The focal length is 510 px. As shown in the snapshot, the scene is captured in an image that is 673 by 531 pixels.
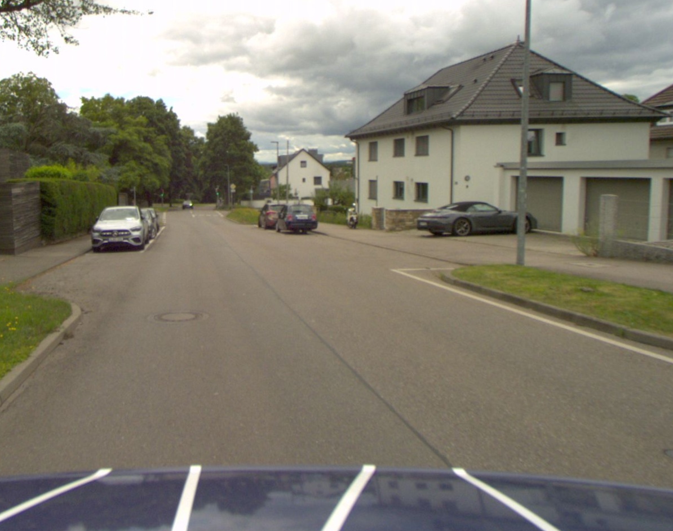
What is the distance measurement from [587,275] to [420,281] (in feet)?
10.7

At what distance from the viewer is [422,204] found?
1312 inches

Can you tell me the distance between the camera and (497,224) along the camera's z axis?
21.8 meters

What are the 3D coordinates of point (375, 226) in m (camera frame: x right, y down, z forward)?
(1.64, -2.08, 27.85)

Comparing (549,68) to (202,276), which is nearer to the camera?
(202,276)

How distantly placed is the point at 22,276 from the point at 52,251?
19.4 feet

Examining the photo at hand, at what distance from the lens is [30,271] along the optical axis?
11.8 meters

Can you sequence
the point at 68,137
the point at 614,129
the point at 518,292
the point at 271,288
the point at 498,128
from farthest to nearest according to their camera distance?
the point at 68,137 → the point at 614,129 → the point at 498,128 → the point at 271,288 → the point at 518,292

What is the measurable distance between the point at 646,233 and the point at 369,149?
2202cm

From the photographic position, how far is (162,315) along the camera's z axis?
7474 mm

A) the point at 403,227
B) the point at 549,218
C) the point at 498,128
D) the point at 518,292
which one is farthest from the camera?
the point at 498,128

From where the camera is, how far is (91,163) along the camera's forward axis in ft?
131

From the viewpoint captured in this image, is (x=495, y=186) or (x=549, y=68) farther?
(x=549, y=68)

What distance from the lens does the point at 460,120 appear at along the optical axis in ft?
92.8

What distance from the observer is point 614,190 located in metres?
20.7

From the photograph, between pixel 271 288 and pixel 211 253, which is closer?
pixel 271 288

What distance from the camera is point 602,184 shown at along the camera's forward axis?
828 inches

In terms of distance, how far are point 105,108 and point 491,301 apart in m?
69.1

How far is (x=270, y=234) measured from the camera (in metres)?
29.0

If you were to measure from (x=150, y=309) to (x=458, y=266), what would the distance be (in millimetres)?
8871

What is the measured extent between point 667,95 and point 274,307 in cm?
4382

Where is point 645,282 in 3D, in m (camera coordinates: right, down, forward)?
(5.34, 0.23, 11.42)

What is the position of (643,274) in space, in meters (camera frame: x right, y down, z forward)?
(5.90, 0.08, 12.65)
